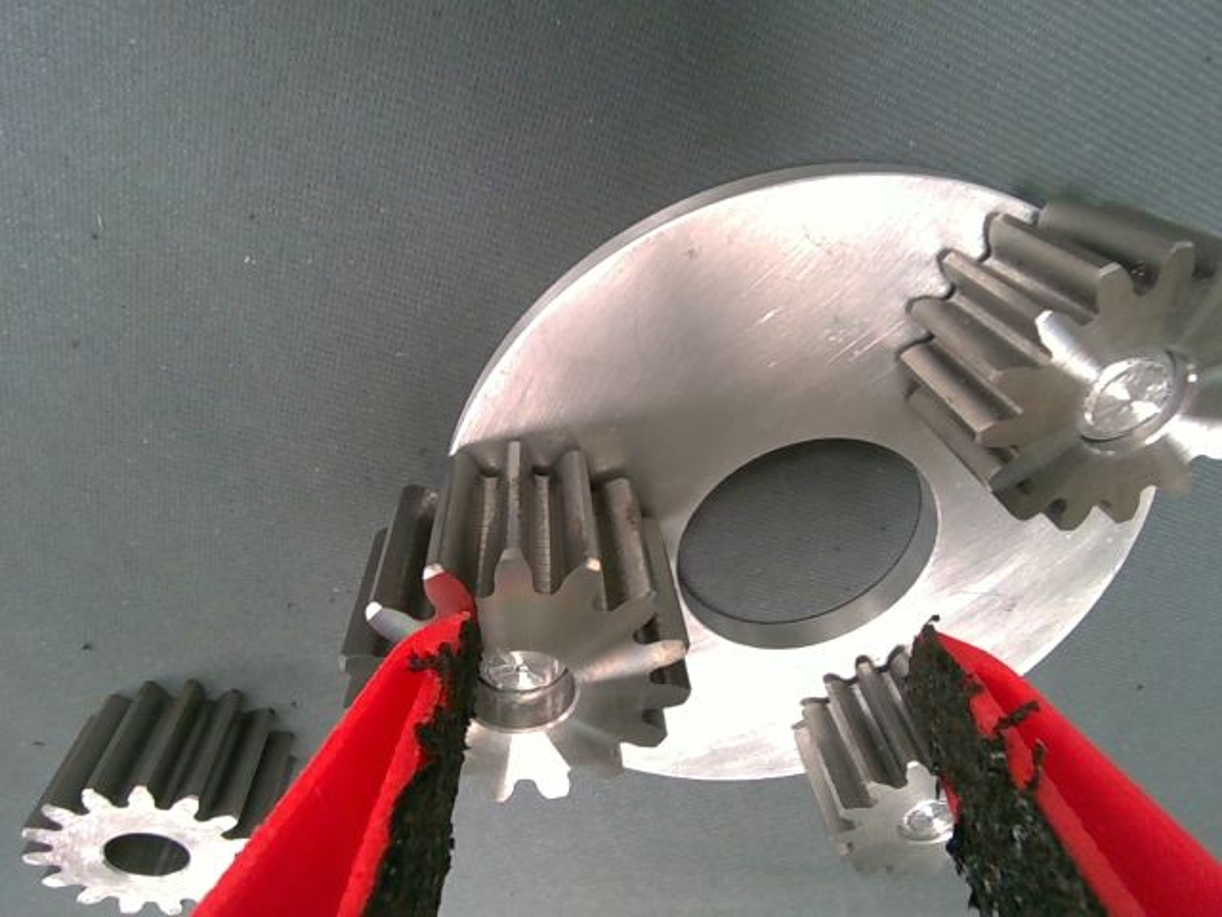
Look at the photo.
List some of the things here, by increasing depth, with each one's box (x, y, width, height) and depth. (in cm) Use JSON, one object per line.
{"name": "metal gear", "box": [344, 441, 345, 359], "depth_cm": 9.9}
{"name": "metal gear", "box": [901, 203, 321, 326], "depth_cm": 10.0}
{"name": "metal gear", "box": [23, 682, 269, 233], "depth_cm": 13.9}
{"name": "metal gear", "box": [794, 650, 159, 223], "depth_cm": 15.1}

